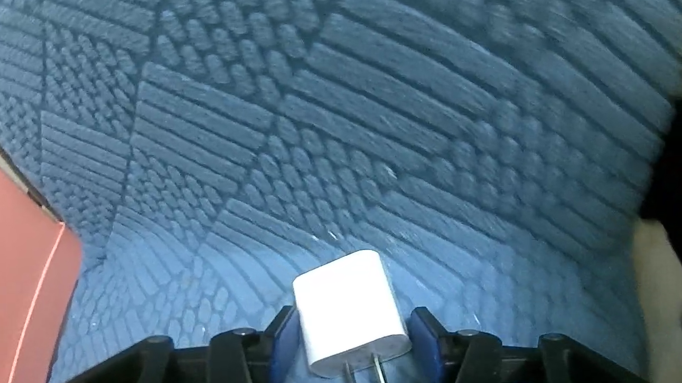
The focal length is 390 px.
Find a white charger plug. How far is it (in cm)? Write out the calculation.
Pixel: (348, 310)
Edges: (302, 343), (398, 310)
Size in the image = sqrt((398 - 302)^2 + (343 - 310)^2) = 102 px
Actual size ≈ 3.5 cm
Depth = focal length * actual size / size in the image = 390 * 3.5 / 102 = 13.4 cm
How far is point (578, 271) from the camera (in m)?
0.16
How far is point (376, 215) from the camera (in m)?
0.17
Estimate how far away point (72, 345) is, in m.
0.20
